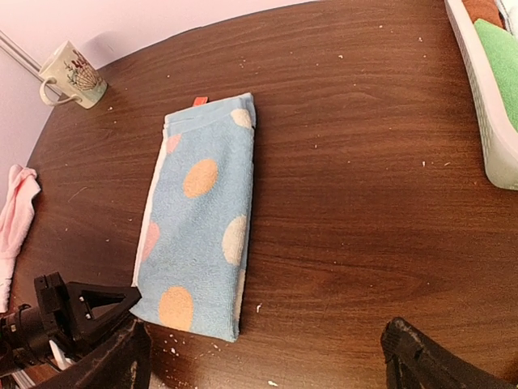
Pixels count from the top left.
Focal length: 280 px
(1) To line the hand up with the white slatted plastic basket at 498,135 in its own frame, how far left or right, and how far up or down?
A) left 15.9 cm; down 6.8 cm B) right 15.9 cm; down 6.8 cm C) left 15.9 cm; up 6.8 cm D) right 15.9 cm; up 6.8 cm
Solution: D) right 15.9 cm; up 6.8 cm
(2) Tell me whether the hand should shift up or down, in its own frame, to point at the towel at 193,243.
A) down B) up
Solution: A) down
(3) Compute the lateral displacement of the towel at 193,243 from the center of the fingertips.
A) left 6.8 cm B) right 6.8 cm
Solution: A) left 6.8 cm
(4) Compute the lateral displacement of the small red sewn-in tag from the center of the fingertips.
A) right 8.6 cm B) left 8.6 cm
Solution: B) left 8.6 cm
